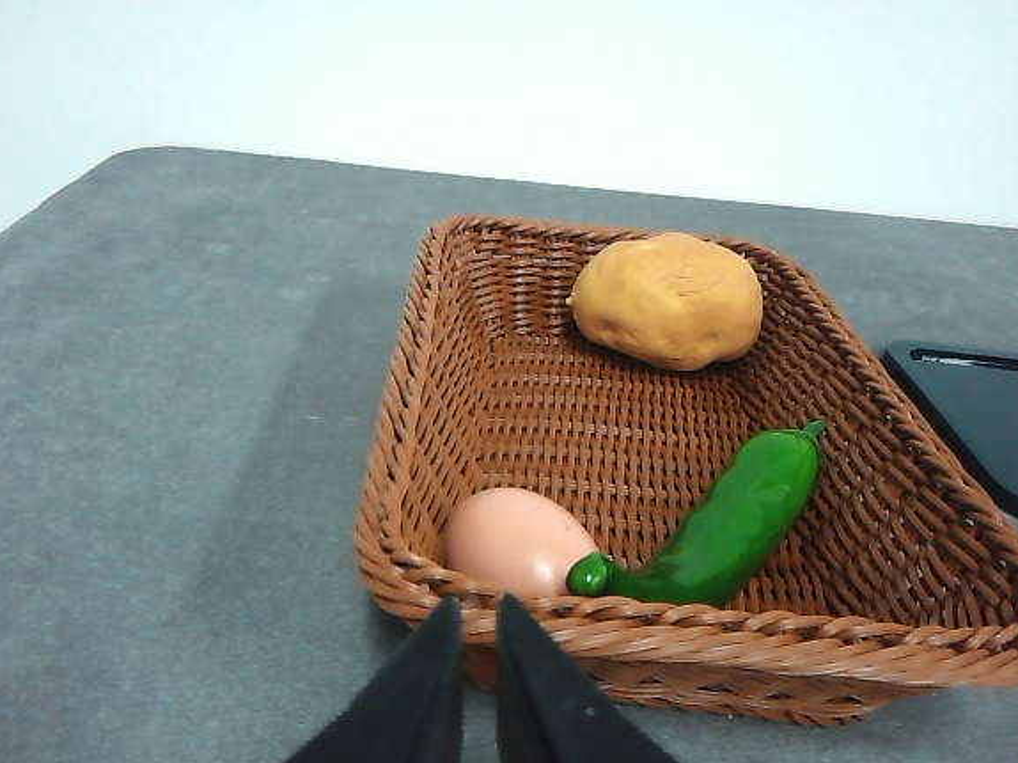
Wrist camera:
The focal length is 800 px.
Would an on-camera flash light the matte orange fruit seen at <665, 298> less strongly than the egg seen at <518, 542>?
Yes.
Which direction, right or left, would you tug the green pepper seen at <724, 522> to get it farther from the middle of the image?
Right.
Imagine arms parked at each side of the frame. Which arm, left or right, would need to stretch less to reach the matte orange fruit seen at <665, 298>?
Right.
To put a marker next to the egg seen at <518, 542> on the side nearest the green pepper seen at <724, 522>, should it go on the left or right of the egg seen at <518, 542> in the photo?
Right.
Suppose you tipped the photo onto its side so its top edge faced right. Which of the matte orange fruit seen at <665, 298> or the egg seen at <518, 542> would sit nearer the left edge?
The egg.
